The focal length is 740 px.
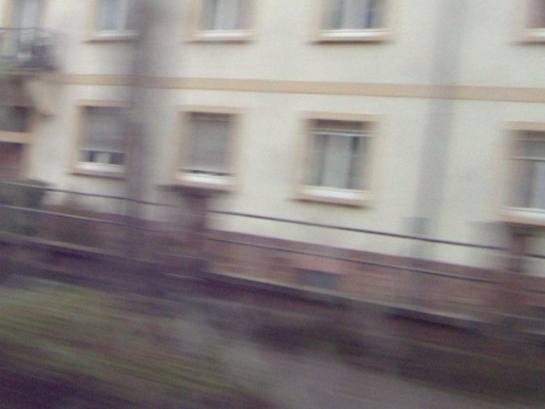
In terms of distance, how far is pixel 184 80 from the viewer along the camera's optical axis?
16.0 metres

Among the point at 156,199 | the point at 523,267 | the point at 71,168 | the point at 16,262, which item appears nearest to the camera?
the point at 156,199

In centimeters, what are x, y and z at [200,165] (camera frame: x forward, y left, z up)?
(1591, 154, 81)

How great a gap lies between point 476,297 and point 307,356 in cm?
637

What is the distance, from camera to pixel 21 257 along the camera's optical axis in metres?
9.96

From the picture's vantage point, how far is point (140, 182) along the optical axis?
5.04 metres

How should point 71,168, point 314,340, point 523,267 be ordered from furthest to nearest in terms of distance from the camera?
point 71,168 > point 314,340 > point 523,267

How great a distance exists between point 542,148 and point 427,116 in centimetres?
192

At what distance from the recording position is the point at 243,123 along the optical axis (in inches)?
608

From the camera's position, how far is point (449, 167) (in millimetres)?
14140

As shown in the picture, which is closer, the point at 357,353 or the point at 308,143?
the point at 357,353

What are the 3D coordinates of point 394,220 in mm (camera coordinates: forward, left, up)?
(14380, -2147, -277)

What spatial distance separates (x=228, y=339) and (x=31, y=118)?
12661mm

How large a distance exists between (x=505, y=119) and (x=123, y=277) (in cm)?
1028

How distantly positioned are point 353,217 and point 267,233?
1.71 meters

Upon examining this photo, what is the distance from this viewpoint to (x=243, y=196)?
15402 millimetres

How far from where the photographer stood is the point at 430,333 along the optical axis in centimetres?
812

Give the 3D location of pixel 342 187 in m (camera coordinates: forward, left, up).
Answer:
(15.27, -1.31, 0.34)

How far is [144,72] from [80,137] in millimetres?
12440

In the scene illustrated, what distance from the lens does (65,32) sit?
17132 millimetres

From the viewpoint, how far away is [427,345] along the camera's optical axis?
8.10 metres

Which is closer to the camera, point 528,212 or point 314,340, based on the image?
point 314,340

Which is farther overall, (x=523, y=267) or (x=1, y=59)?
(x=1, y=59)
